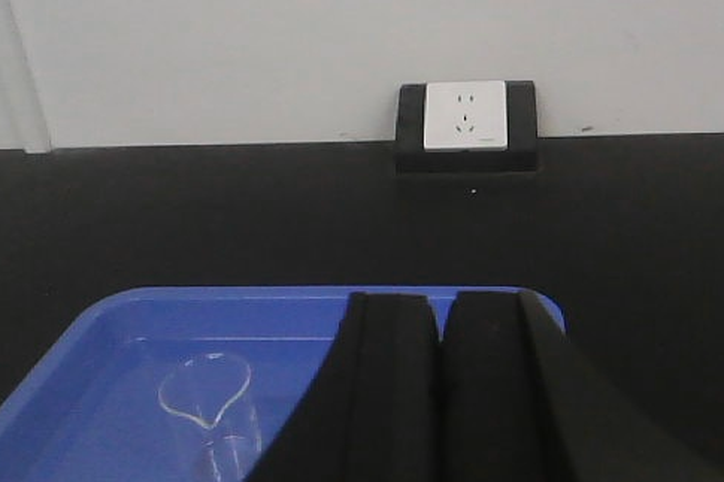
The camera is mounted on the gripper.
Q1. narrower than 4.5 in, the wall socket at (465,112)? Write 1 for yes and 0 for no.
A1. 1

